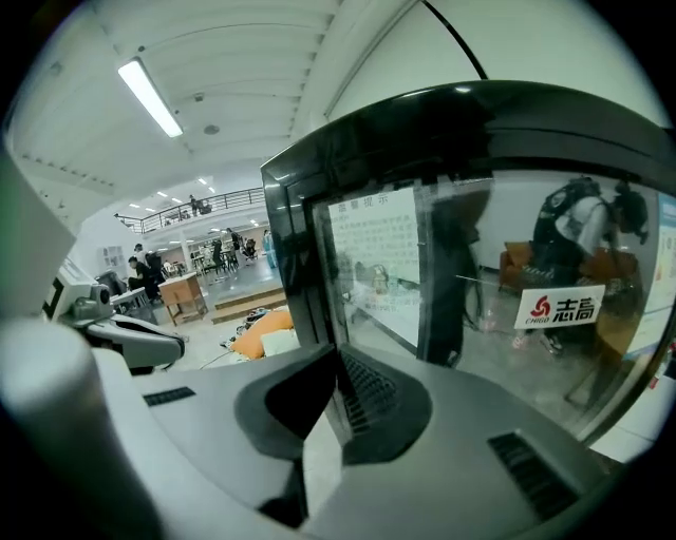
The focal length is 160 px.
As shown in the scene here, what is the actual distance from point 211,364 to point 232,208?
7.148 metres

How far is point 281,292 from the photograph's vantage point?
2.565 metres

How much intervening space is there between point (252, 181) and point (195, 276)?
18.501ft

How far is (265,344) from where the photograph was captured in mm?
933

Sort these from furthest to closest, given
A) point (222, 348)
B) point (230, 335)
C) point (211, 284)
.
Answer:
point (211, 284)
point (230, 335)
point (222, 348)

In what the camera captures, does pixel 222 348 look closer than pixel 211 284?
Yes

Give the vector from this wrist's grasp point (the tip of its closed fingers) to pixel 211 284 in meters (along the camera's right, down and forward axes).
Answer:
(-3.270, 0.447, 3.384)

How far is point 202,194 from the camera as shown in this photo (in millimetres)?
5094

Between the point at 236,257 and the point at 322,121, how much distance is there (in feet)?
15.538

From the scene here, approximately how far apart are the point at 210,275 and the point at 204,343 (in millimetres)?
3387

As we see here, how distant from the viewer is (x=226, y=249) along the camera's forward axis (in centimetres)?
444.7

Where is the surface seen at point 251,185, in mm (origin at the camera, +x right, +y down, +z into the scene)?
(-3869, -3617, 6221)

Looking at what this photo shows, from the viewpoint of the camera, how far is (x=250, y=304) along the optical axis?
2279 mm

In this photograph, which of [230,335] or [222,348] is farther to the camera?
[230,335]

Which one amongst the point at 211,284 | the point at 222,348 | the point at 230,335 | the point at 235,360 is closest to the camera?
the point at 235,360

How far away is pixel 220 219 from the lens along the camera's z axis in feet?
20.044

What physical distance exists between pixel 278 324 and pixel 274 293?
1.484 metres

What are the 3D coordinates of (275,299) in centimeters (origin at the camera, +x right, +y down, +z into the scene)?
(-98.3, 53.4, 237.1)

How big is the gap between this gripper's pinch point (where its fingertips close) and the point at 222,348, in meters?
1.930

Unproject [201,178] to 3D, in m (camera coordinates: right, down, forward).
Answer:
(-4.845, -3.072, 4.187)

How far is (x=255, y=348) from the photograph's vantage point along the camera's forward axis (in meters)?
0.964

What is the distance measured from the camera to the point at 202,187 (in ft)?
15.329

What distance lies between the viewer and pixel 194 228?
5577 mm

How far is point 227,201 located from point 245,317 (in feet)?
21.708
